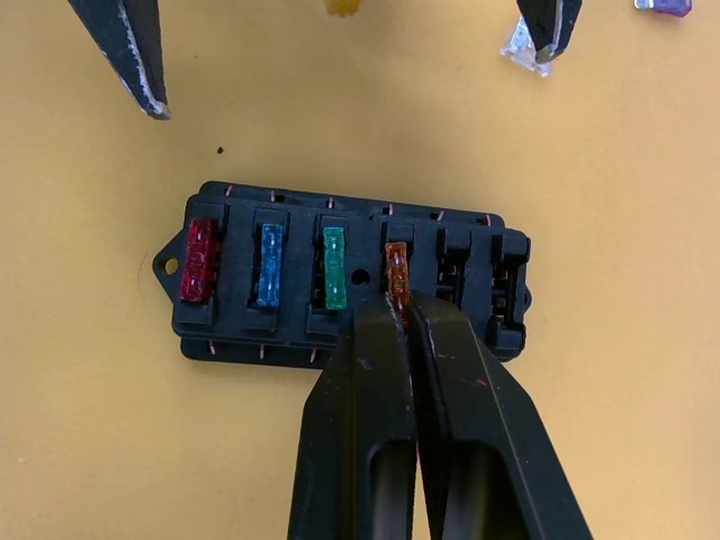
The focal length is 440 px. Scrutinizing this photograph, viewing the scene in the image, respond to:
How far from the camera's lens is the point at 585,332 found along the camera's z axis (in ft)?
0.489

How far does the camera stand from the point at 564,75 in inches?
6.01

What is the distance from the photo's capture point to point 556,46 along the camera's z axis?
87 millimetres

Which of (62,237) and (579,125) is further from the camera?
(579,125)

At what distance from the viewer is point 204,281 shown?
0.104 m

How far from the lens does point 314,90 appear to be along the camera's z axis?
0.140 m

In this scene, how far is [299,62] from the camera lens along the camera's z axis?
0.140 metres

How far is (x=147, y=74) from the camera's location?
0.260 feet

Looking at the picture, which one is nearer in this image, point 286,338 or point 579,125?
point 286,338

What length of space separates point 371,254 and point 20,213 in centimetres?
10.1

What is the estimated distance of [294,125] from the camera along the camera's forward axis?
139mm

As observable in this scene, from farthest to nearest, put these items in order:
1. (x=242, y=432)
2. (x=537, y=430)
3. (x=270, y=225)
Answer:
(x=242, y=432) > (x=270, y=225) > (x=537, y=430)

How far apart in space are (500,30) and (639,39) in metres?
0.054

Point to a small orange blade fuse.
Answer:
(394, 269)

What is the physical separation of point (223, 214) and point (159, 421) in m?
0.065

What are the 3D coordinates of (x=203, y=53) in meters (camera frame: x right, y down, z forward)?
(-0.048, -0.067, 0.135)

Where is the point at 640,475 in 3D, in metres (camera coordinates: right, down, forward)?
(0.096, 0.070, 0.149)
